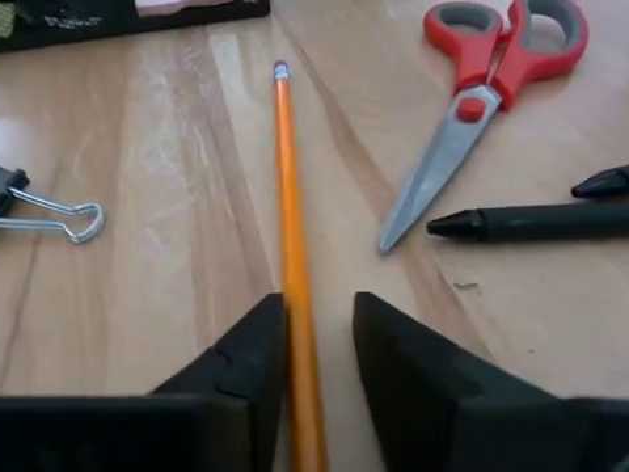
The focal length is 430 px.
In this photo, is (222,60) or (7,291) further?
(222,60)

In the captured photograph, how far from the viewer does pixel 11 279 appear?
82mm

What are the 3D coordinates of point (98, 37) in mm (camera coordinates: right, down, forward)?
(-83, -76, 155)

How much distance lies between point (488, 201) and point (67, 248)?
3.74 inches

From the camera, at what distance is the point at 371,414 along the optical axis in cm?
7.3

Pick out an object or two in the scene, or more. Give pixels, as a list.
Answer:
- orange pencil [291,264]

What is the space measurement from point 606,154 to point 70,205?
0.13 meters

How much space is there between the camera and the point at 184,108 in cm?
11.6

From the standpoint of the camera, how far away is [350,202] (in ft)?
0.32

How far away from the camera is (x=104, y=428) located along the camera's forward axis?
26 millimetres

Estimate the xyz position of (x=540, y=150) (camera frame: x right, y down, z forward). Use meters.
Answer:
(0.059, -0.022, 0.116)

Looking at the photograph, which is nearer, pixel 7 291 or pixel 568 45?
pixel 7 291

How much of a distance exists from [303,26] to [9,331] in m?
0.13

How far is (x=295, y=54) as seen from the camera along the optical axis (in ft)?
0.44

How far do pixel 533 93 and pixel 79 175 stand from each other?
0.427 ft

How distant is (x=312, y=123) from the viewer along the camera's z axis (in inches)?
4.38

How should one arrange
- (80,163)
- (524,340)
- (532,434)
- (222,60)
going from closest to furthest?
(532,434), (524,340), (80,163), (222,60)

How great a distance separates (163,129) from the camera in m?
0.11
